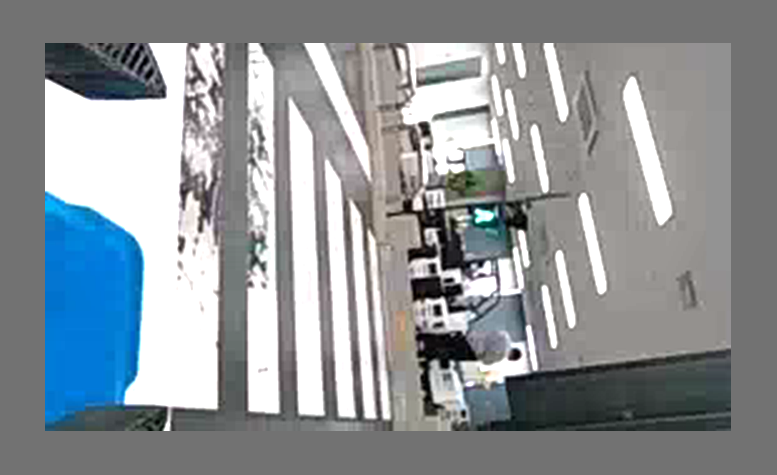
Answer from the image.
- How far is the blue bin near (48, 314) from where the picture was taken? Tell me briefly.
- Around 1.4 feet.
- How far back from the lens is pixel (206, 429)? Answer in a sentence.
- I'd estimate 7.0 feet.
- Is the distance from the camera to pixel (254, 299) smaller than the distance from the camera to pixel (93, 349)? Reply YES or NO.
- NO.
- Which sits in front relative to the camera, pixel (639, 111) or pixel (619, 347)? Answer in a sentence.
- Pixel (639, 111) sits closer.
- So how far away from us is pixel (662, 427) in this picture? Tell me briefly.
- Maybe 4.7 feet.
